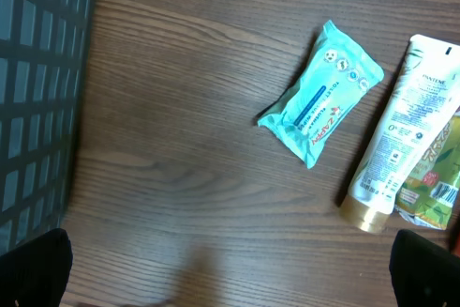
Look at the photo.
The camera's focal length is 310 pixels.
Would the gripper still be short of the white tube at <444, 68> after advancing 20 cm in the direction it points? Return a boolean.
true
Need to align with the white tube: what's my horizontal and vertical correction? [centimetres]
right: 22.4 cm, up: 0.2 cm
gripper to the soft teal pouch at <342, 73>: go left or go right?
right
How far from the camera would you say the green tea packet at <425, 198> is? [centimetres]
30.3 cm
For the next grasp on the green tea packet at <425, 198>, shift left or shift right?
right
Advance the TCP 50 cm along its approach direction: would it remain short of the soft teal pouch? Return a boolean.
false
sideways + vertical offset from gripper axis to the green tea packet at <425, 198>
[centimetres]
right: 20.1 cm, down: 11.5 cm
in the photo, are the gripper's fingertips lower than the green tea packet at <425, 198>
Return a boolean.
true
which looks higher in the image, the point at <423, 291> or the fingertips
the fingertips
